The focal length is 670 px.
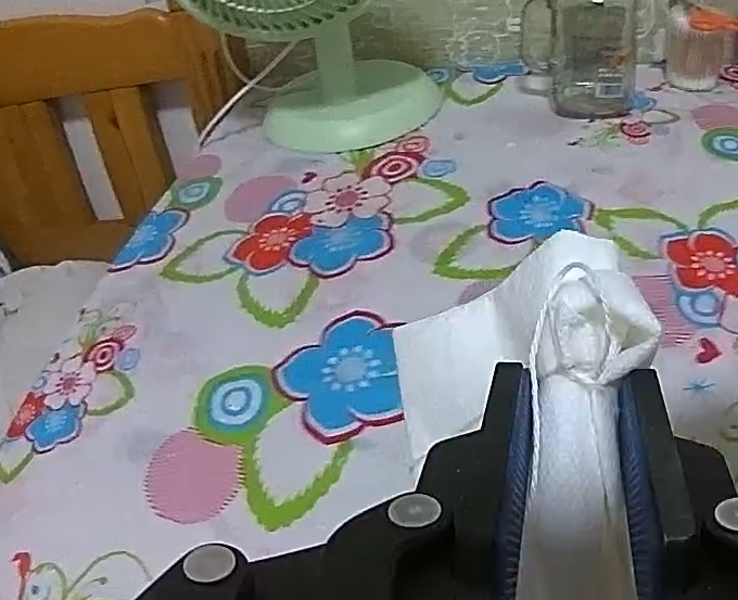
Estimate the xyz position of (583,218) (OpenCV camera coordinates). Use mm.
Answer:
(145, -55, 436)

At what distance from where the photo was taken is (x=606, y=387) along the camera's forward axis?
0.112m

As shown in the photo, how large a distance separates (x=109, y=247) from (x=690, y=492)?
3.032 feet

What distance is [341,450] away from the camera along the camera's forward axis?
1.083ft

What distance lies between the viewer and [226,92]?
0.723 m

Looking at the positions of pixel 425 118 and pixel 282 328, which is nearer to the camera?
pixel 282 328

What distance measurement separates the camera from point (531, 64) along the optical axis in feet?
2.153

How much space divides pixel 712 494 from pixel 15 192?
3.316 feet

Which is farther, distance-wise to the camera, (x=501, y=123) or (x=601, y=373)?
(x=501, y=123)

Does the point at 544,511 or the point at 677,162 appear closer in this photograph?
the point at 544,511

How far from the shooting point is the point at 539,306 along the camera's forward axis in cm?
12.6

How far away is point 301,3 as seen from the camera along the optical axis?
463 millimetres

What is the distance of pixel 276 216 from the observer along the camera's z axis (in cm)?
50.7

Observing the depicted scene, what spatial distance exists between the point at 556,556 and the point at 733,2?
676 mm

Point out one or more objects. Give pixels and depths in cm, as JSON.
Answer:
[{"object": "white tissue", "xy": [575, 375], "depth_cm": 11.4}]

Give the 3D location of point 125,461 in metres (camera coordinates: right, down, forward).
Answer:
(-0.139, 0.090, 0.347)

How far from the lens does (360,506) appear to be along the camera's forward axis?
0.303m

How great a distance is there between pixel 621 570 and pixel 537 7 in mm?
633
